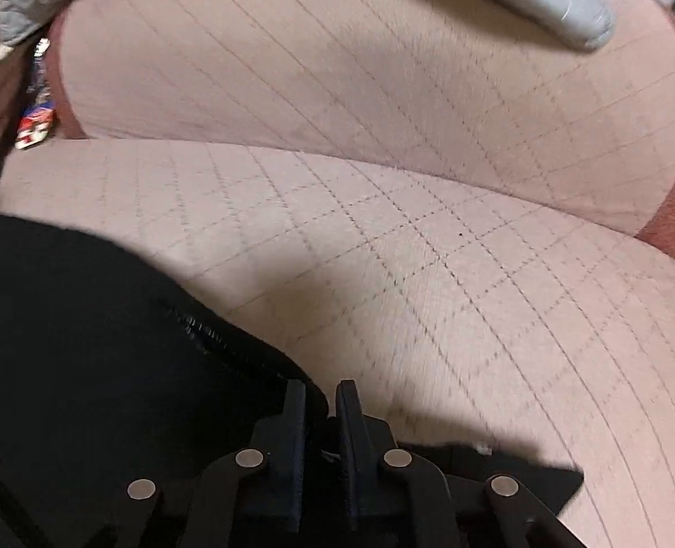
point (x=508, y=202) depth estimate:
0.241 m
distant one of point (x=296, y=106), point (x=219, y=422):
Point (x=296, y=106)
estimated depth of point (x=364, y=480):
0.072 m
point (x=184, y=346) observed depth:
0.161 m
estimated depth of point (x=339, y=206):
0.234 m
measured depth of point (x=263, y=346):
0.154 m
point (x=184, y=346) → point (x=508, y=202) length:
0.241 m
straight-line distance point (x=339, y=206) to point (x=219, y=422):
0.157 m
